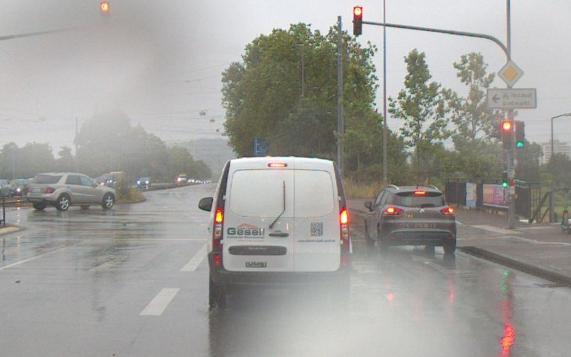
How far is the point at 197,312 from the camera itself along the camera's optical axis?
12.3 meters

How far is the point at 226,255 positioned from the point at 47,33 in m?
21.4

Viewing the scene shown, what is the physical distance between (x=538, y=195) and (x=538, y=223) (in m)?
0.86

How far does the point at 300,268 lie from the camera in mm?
12256

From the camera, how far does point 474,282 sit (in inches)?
1259

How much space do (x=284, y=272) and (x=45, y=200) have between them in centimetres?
3897

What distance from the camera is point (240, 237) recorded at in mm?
12263

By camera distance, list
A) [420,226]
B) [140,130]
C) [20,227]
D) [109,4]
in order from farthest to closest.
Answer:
[20,227]
[109,4]
[420,226]
[140,130]

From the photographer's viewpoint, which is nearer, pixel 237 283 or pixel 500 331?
pixel 237 283

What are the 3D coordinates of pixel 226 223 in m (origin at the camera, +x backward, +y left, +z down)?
(-12.25, 0.70, 0.50)

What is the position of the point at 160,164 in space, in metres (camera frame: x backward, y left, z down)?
(-12.24, 1.47, -0.15)

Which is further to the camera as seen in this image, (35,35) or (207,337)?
(35,35)

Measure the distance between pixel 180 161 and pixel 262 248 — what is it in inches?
53.7

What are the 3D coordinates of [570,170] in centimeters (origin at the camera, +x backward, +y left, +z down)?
(-3163, -868, -24)

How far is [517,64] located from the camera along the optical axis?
3216cm

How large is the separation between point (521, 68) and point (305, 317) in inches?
854

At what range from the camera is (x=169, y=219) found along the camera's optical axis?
12186mm

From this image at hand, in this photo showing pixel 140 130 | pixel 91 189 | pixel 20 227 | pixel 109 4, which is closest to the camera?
pixel 140 130

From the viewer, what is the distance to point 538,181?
105 ft

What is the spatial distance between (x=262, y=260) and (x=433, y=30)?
69.1 ft

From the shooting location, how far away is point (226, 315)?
12.2 metres

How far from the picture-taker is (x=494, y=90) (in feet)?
105

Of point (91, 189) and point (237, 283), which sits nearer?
point (237, 283)
